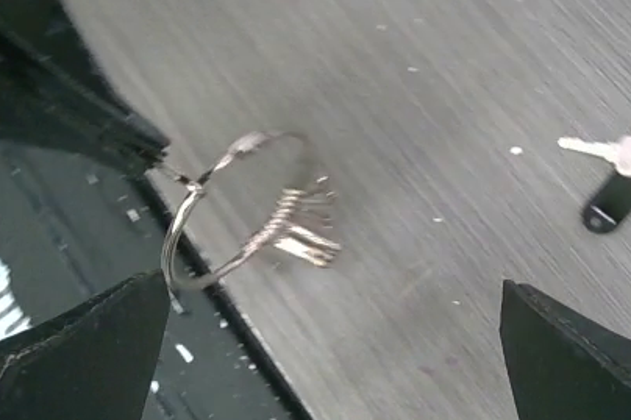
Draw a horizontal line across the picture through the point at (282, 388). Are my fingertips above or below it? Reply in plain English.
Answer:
The fingertips appear above the point at (282, 388) in the picture.
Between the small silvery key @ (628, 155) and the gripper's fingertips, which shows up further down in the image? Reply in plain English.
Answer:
The gripper's fingertips are further down in the image.
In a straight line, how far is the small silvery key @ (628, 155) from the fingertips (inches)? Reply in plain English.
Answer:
Measured at the fingertips, my distance to the small silvery key @ (628, 155) is 10.6 inches.
